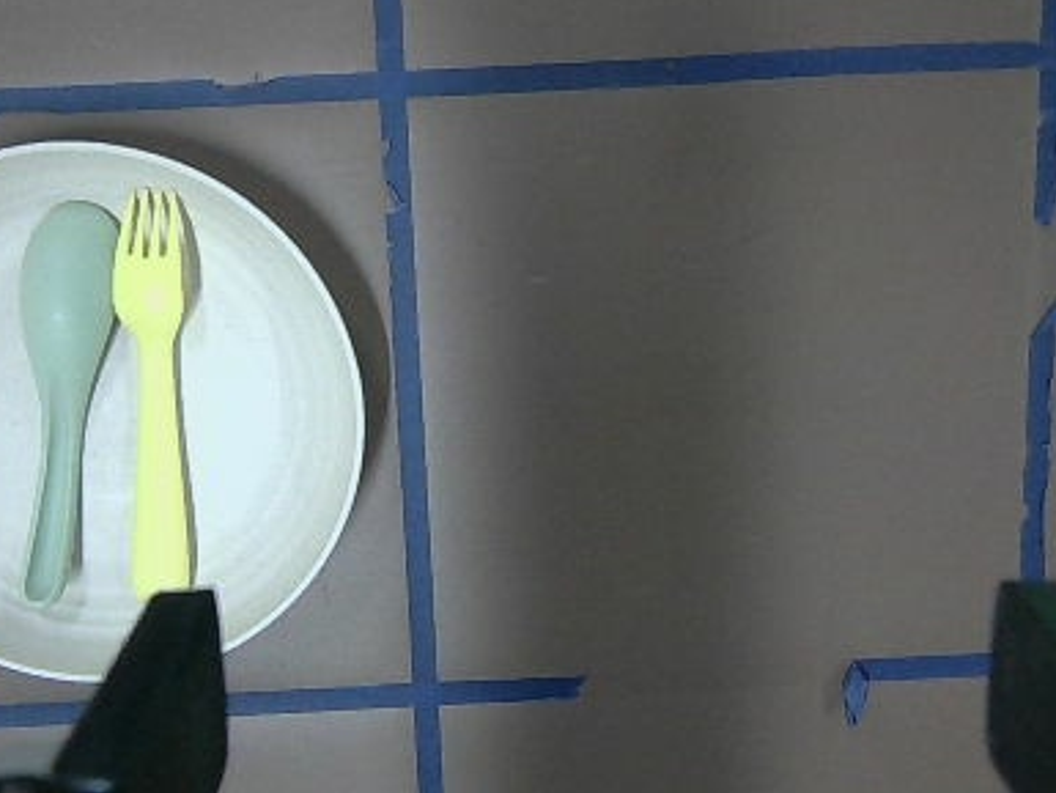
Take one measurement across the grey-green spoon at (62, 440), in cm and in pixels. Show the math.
Real size ≈ 15.1 cm
Opposite edges: (57, 597), (70, 205)
Apparent size = √((70 − 57)² + (597 − 205)²) = 392 px
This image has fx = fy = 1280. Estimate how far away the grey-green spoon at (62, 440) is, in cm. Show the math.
Distance from the camera = focal length × real size ÷ apparent size = 1280 × 15.1 ÷ 392 = 49.3 cm
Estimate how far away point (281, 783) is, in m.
0.52
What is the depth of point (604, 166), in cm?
47.1
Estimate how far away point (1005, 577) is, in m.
0.50
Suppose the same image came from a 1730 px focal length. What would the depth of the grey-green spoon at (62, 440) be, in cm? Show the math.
Distance from the camera = focal length × real size ÷ apparent size = 1730 × 15.1 ÷ 392 = 66.6 cm
